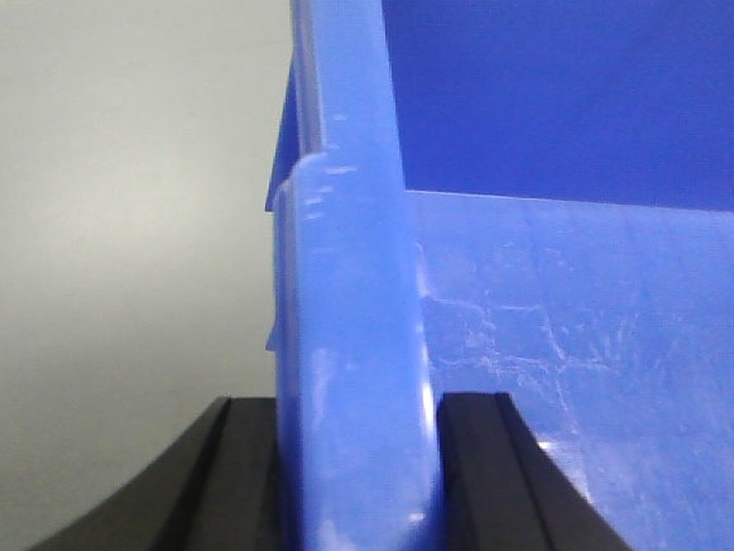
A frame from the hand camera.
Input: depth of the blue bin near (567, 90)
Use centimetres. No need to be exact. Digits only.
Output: 25
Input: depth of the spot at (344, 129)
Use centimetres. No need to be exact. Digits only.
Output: 11
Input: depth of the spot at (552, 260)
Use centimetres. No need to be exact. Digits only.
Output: 33
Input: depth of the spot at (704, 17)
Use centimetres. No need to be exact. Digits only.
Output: 23
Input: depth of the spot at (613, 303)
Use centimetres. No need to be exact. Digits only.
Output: 33
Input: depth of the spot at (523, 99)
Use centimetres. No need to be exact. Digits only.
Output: 26
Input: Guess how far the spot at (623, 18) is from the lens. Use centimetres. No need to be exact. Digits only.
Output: 23
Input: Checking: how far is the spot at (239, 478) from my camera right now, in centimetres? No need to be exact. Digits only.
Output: 9
